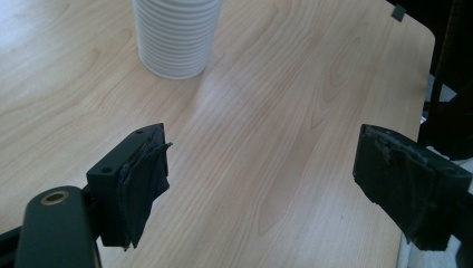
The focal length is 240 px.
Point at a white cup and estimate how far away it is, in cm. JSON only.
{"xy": [176, 22], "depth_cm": 18.5}
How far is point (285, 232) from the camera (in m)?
0.21
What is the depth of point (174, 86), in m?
0.24
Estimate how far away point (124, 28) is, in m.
0.26
